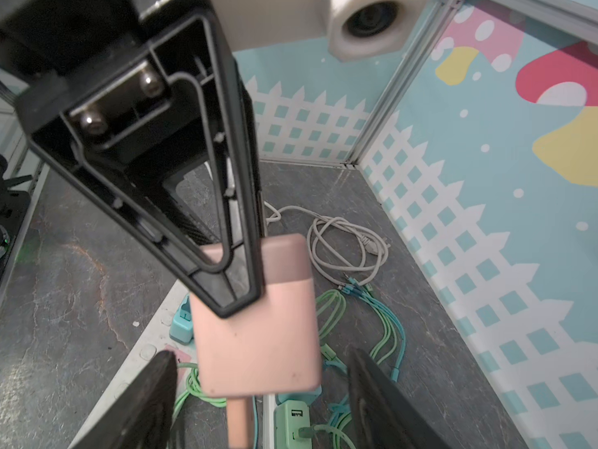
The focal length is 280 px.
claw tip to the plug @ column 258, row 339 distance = 16 millimeters
